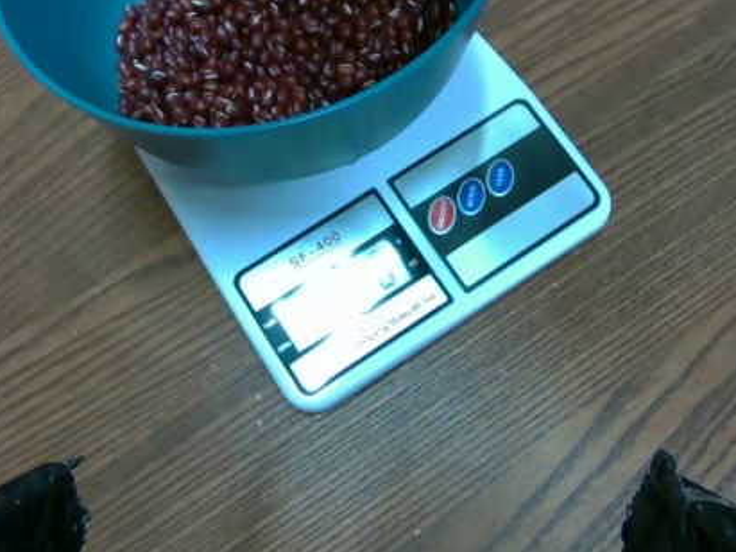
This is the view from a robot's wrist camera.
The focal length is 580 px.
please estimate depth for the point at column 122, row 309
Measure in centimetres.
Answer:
about 25.0 cm
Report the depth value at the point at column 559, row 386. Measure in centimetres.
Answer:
about 22.6 cm
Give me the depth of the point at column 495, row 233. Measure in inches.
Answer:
about 9.1 in
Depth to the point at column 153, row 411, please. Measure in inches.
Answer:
about 9.2 in
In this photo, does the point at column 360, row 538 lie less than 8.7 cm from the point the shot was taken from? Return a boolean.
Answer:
false
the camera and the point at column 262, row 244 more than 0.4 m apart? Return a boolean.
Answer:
false
